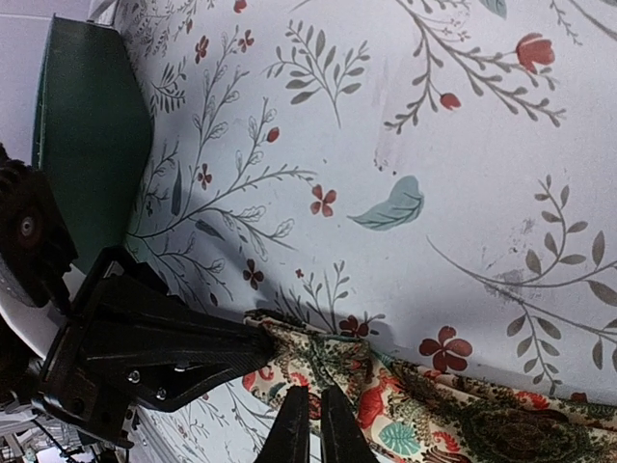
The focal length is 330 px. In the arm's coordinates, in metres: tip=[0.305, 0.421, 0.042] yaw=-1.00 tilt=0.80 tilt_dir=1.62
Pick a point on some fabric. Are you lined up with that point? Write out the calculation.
Fabric: at (420, 414)
Going straight down, the gripper lands at: (345, 378)
Offset right in the picture ~ 0.028 m
Offset up in the picture ~ -0.008 m
Picture right, in the arm's axes = (cos(yaw), sin(yaw)) = (cos(-1.00), sin(-1.00)) = (0.540, -0.841)
Picture up, in the arm's axes = (-sin(yaw), cos(yaw)) = (0.841, 0.540)
Move = offset right * picture right + offset up * picture up = 0.028 * (0.540, -0.841) + (-0.008) * (0.841, 0.540) = (0.008, -0.028) m
Goal = tip + move = (0.305, 0.421) + (0.008, -0.028) = (0.313, 0.393) m
Length of the move = sqrt(0.008**2 + (-0.028)**2) = 0.029 m
Lined up (within 0.02 m)? 0.029 >= 0.02, so no
